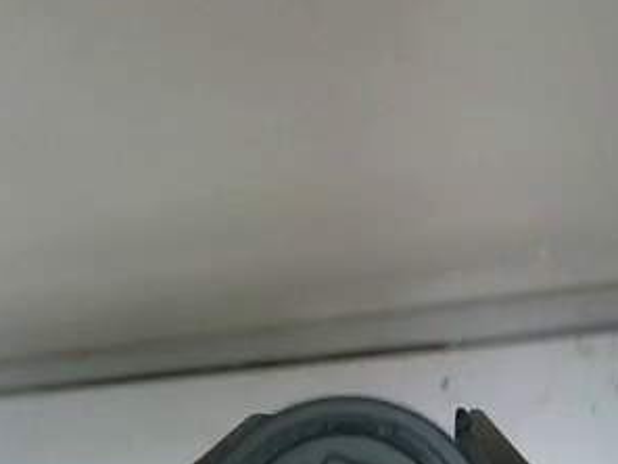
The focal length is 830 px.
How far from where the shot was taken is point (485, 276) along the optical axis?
0.461 m

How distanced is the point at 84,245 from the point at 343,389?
155mm

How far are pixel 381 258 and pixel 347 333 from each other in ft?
0.194

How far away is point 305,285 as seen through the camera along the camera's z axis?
1.494 ft

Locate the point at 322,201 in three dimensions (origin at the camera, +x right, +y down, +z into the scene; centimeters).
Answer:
(0.7, -1.4, 40.1)

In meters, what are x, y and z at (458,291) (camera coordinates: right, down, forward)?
(0.086, 0.034, 0.471)

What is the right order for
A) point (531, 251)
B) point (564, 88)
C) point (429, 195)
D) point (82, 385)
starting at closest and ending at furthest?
point (564, 88) → point (429, 195) → point (531, 251) → point (82, 385)

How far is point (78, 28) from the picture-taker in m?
0.319

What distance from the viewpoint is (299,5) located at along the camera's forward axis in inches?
12.32

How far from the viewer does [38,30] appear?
31.9 cm

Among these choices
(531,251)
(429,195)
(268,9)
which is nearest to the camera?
(268,9)

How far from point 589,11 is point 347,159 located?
12.1 centimetres

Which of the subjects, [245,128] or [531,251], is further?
[531,251]

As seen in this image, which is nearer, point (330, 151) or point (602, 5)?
point (602, 5)

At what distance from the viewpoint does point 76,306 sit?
1.516 feet

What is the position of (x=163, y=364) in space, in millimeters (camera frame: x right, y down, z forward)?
(-83, 77, 482)

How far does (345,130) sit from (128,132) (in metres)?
0.091

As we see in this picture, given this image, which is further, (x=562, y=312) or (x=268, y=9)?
(x=562, y=312)

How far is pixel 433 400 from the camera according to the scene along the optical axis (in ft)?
1.455

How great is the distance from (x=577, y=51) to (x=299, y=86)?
0.370 ft

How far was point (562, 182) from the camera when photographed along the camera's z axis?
39.9 cm

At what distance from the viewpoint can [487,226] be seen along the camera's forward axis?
424 mm

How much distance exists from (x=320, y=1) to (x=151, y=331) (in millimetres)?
243
